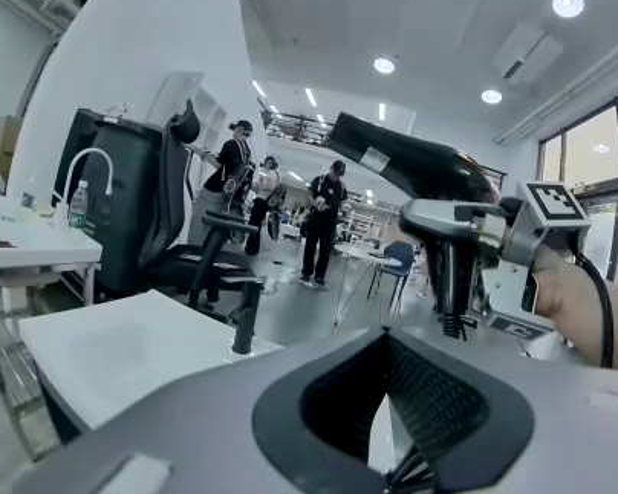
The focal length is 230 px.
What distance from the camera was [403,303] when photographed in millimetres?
2892

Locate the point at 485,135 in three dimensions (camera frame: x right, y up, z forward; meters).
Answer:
(4.487, 2.942, 4.400)

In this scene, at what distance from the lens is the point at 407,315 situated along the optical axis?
8.200 feet

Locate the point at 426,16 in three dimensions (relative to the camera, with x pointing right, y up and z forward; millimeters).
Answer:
(1769, 4161, 2560)

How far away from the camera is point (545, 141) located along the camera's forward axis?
3.30 meters

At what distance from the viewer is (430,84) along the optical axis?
405.3 centimetres

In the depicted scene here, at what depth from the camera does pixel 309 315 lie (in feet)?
7.10

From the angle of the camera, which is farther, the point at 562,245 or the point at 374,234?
the point at 374,234

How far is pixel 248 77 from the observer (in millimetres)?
3099

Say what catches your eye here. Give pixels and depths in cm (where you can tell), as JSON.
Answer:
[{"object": "dryer", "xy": [403, 158], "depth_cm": 21.9}, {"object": "counter", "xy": [120, 347]}]

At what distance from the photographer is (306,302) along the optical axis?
8.094 feet

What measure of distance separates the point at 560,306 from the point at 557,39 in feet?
16.94

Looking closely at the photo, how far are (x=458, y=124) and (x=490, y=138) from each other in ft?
3.20

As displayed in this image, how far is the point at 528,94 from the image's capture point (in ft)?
9.13

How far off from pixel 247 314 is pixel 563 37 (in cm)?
541.8

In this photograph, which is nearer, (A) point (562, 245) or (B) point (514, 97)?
(A) point (562, 245)

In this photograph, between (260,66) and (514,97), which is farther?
(260,66)

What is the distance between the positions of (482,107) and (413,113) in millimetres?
1822
